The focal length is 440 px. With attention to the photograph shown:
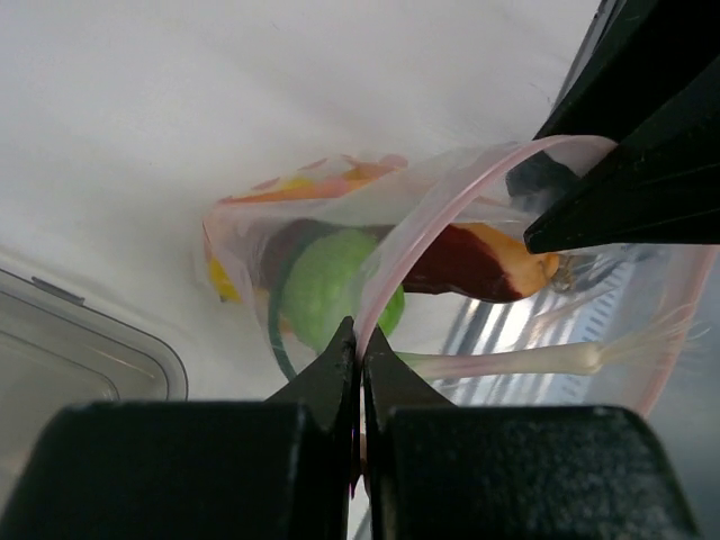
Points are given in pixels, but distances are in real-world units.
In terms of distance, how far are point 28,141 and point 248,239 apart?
21.6 cm

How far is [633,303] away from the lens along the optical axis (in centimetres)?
47.1

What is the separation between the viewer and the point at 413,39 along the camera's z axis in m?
0.460

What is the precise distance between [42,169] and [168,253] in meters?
0.128

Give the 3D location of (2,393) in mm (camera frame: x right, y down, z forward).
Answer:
(-291, 96, 351)

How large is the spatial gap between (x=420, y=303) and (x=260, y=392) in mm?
170

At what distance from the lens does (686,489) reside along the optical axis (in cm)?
45.7

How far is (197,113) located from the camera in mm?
409

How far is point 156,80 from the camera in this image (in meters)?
0.405

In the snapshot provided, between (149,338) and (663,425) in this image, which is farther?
(663,425)

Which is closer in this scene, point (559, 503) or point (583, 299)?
point (559, 503)

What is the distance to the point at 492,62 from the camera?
474 millimetres

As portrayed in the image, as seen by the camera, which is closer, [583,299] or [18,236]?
[18,236]

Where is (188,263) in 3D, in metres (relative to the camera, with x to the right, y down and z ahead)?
(-0.157, -0.009, 0.392)

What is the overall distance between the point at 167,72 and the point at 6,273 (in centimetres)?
22.3

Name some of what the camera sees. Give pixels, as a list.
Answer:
- pink-red zipper [407,239]

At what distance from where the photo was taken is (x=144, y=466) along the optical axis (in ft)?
0.103

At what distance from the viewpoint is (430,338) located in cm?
42.8
